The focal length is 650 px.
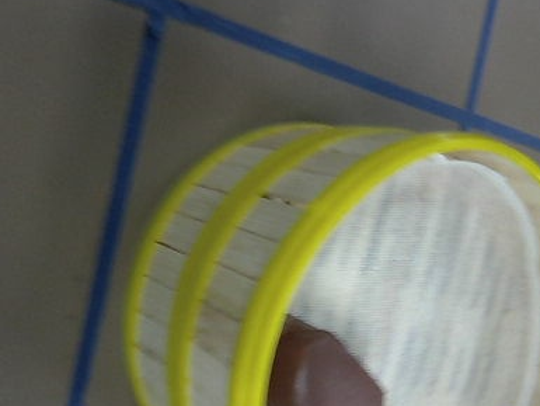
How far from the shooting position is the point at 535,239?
1.190 feet

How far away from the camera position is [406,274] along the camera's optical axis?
334mm

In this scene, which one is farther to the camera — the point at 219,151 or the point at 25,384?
the point at 219,151

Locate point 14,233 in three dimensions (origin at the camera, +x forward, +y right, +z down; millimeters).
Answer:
(308, -124, 15)

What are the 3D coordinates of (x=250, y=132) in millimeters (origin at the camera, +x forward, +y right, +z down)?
(370, -11, -40)

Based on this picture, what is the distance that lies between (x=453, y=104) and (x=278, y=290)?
263 millimetres

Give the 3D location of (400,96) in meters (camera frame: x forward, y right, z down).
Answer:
(0.432, 0.085, -0.070)

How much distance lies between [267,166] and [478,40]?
0.23 m

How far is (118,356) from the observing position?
346mm

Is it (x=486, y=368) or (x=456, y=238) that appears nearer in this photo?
(x=456, y=238)

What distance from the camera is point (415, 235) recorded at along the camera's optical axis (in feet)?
1.09

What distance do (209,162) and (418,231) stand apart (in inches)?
4.52

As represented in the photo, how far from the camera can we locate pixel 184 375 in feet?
0.94

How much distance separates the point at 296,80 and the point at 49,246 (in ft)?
0.56

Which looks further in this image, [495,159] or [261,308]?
[495,159]

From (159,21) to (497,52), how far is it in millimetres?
263

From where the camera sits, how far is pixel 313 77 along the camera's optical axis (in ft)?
1.28

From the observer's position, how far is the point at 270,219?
279 mm

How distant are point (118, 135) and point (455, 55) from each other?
248 mm

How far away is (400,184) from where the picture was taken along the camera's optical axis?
0.32 m

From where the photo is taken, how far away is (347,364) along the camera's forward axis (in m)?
0.27

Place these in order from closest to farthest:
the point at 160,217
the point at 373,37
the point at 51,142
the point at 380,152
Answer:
the point at 380,152 < the point at 51,142 < the point at 160,217 < the point at 373,37

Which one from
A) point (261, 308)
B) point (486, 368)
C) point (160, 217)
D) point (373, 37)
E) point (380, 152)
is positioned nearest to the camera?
point (261, 308)
